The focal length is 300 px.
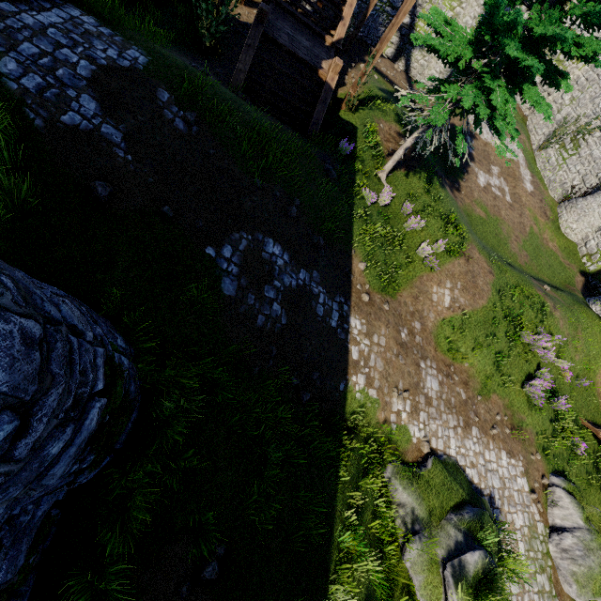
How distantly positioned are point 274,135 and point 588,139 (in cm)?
3108

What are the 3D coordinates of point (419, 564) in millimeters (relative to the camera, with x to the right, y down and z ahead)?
(2994, 6663, 7574)

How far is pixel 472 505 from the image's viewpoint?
899 centimetres

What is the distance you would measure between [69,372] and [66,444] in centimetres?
83

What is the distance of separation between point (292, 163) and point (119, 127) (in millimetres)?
4698

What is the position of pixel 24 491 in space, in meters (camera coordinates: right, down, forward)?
(-2.67, 1.85, 2.91)

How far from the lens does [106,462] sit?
15.0 ft

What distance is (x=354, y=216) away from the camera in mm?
10852

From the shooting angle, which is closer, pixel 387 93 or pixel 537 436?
pixel 537 436

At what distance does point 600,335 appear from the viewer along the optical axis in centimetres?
1672

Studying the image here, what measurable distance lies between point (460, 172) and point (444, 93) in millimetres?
9671

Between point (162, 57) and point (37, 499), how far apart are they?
9.13 metres

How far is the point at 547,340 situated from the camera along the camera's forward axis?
14.6m

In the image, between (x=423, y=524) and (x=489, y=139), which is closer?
(x=423, y=524)

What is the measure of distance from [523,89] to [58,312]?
536 inches

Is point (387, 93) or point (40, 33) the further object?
point (387, 93)

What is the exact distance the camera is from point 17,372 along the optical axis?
6.86 feet

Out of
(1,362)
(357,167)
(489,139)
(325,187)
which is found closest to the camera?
(1,362)

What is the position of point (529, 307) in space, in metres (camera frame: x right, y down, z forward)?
(11.28, 0.35, 14.82)

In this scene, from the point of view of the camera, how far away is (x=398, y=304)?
11.5 m

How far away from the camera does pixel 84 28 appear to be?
6.23 meters

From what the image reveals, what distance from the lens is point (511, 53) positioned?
797 cm

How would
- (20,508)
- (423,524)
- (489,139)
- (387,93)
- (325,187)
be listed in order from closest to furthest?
(20,508) < (423,524) < (325,187) < (387,93) < (489,139)
